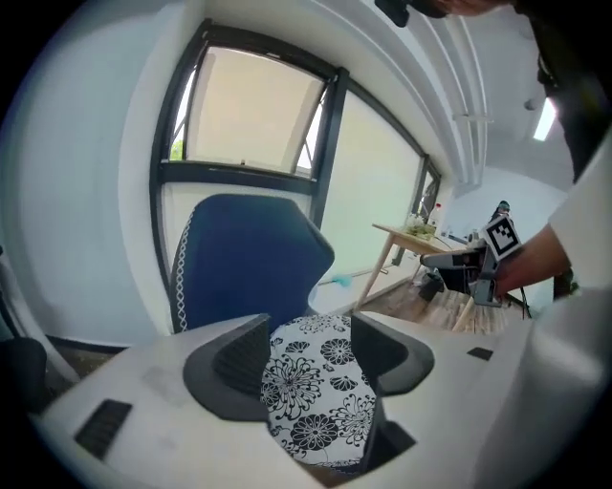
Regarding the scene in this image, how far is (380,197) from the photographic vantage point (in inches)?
50.88

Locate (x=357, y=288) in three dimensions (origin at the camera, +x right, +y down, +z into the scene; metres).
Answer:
(0.481, 0.439, 1.309)

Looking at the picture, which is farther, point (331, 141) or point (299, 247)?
point (331, 141)

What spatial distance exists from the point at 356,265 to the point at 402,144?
1.403 metres

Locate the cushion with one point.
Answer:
[320,382]

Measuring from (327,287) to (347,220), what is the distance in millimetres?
614

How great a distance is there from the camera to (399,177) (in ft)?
4.422

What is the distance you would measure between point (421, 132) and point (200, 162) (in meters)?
1.846

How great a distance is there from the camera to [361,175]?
1.073m

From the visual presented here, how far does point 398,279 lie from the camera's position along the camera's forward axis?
5.368 feet

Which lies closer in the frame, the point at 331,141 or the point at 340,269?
the point at 331,141

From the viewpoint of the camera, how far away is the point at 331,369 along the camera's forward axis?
28.3cm

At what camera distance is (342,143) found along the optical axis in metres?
0.877

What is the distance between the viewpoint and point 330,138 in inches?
29.87

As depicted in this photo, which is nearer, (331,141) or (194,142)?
(194,142)

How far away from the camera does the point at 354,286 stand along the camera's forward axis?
1.340 metres

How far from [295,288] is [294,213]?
0.214 meters

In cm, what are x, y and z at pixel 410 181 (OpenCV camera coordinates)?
(130.8, -77.6, 151.3)
